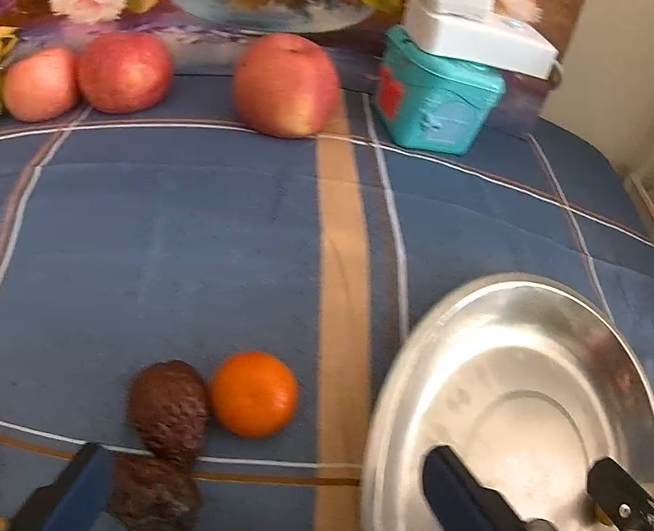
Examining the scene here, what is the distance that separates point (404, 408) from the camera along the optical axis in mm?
161

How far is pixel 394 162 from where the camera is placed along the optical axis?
0.275 meters

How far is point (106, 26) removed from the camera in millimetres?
254

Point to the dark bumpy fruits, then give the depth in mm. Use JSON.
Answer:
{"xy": [168, 406], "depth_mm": 131}

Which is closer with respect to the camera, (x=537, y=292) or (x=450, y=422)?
(x=450, y=422)

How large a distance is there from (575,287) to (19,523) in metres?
0.337

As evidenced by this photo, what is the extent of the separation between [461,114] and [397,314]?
171 millimetres

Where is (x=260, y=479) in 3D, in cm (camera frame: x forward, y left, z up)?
(14.6, 2.6, -9.1)

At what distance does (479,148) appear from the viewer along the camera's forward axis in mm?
325

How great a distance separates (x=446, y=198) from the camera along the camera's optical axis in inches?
10.42

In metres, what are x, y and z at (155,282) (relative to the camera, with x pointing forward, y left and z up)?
(0.183, 0.086, -0.007)

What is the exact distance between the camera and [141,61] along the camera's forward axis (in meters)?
0.231

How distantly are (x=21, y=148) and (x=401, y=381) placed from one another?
30.6cm

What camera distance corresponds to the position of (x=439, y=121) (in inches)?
10.73

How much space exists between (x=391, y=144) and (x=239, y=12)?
167mm

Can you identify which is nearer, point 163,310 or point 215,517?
point 215,517

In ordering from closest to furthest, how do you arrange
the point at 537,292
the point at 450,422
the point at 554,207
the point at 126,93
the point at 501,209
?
the point at 450,422 < the point at 537,292 < the point at 126,93 < the point at 501,209 < the point at 554,207

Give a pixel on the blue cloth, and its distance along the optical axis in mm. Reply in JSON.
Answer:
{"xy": [163, 243], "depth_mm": 196}

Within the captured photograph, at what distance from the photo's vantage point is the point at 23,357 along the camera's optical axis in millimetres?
146
